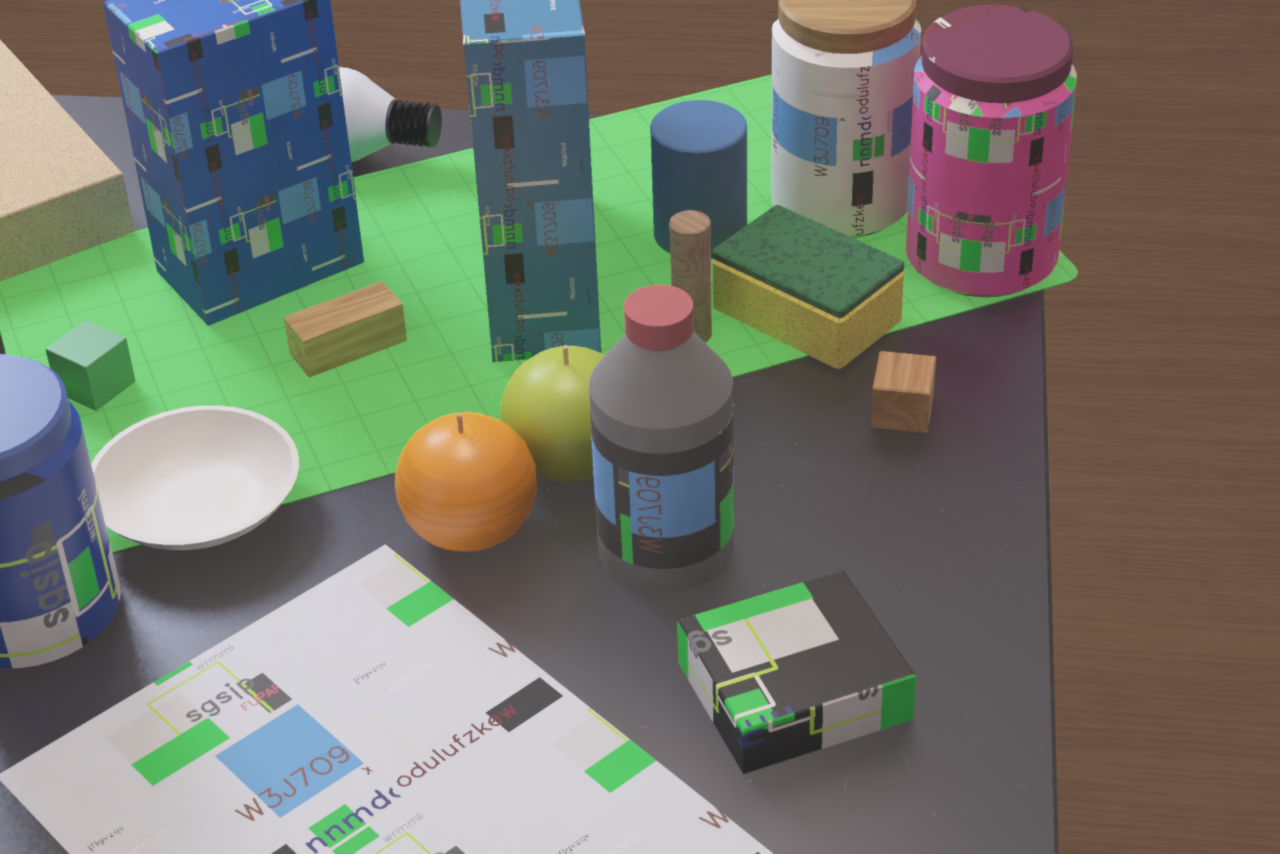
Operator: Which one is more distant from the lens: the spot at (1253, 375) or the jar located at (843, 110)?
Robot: The spot at (1253, 375).
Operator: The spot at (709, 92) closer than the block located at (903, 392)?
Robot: No.
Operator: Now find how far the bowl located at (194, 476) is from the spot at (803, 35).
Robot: 38 cm.
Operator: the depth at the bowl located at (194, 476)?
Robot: 115 cm.
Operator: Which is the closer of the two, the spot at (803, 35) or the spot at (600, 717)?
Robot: The spot at (600, 717).
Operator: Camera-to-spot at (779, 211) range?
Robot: 125 cm.
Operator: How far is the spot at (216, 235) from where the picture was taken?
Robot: 122 cm.
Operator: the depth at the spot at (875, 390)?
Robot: 115 cm.
